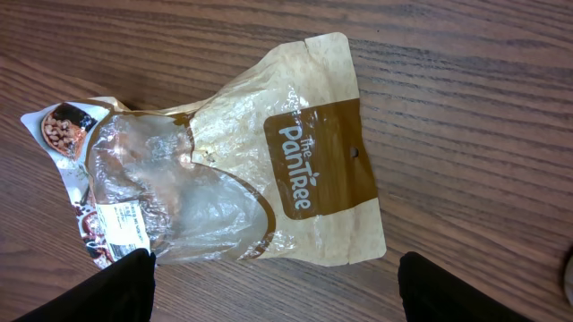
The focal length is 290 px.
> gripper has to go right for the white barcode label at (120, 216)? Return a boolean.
false
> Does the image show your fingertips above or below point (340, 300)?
above
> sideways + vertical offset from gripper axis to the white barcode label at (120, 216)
left by 0.115 m, down by 0.049 m
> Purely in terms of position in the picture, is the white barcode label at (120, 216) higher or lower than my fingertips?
higher
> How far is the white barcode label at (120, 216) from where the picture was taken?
0.202 m
